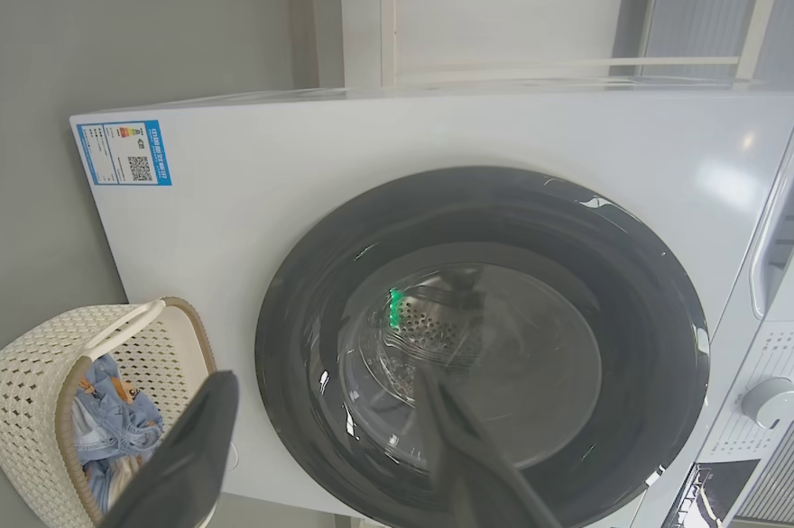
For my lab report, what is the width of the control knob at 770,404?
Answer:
5.1 centimetres
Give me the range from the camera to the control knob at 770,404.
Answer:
43.3 centimetres
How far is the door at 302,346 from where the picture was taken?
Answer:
50.6 centimetres
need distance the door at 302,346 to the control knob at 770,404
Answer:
48.2 centimetres
